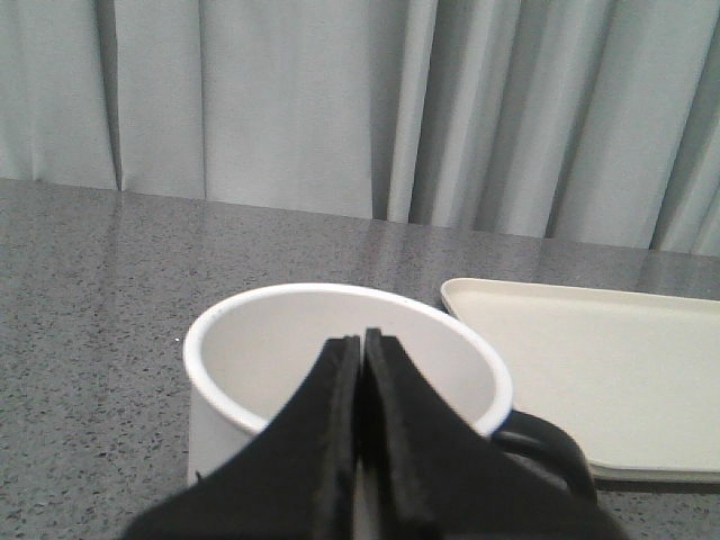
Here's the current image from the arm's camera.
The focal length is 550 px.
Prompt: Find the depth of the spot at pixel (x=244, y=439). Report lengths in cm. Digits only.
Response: 12.7

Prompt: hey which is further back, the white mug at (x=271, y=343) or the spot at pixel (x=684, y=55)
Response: spot at pixel (x=684, y=55)

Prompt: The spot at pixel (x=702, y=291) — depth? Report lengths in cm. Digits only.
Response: 54.7

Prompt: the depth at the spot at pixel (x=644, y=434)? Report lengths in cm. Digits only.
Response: 29.6

